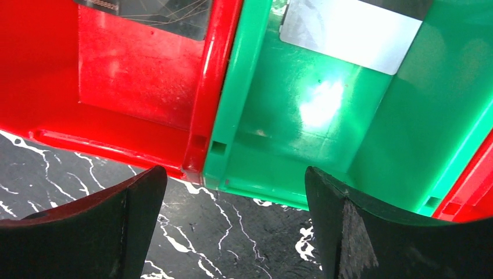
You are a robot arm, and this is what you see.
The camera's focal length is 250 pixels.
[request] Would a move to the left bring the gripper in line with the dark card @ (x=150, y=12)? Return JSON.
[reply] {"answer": true}
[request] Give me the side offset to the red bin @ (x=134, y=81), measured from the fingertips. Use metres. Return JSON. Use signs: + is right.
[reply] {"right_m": -0.074}
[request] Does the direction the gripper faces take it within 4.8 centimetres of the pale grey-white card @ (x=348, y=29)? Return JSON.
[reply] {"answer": false}
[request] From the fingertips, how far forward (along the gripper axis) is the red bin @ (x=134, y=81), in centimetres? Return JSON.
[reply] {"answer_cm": 7.1}
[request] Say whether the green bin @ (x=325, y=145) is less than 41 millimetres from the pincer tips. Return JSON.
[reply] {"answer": false}
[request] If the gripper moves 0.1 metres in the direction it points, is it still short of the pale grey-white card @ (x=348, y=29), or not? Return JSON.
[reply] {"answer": false}
